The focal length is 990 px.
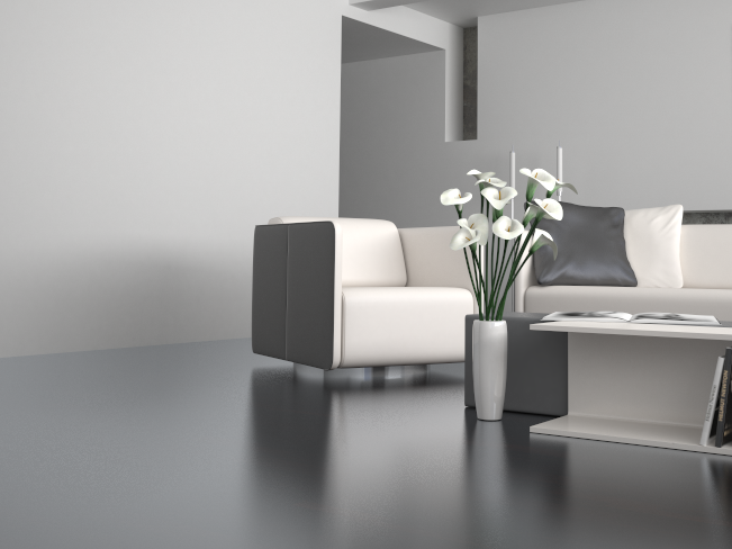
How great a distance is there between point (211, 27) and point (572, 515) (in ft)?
15.3

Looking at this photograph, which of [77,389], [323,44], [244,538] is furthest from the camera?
[323,44]

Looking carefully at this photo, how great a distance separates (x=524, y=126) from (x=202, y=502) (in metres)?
6.05

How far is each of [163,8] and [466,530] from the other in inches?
178

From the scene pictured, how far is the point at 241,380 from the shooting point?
163 inches

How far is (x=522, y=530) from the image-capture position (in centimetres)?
190

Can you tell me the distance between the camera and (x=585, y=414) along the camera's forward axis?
3.16 metres

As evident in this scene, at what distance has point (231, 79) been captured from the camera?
20.2 feet

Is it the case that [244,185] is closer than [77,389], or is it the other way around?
[77,389]

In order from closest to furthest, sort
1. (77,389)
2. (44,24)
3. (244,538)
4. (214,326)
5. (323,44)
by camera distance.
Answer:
(244,538) < (77,389) < (44,24) < (214,326) < (323,44)

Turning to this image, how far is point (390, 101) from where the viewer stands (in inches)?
335

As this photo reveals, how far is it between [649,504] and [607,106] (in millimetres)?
5602

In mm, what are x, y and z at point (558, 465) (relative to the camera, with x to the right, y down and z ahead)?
(477, 469, 2498)

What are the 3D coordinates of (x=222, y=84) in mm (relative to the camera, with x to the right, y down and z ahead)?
(-896, -1178, 6100)

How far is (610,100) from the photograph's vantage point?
7276 millimetres

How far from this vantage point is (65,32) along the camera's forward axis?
5.18 m

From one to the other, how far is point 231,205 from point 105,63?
1.23 metres

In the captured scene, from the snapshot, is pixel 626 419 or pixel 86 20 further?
pixel 86 20

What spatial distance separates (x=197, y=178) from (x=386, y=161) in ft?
9.38

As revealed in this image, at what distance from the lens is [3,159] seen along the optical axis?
4.93m

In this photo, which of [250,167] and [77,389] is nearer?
[77,389]

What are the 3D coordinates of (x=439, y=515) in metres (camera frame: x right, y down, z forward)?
(0.14, 0.47, 2.00)

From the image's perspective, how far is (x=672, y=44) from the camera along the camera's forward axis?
6.98 m
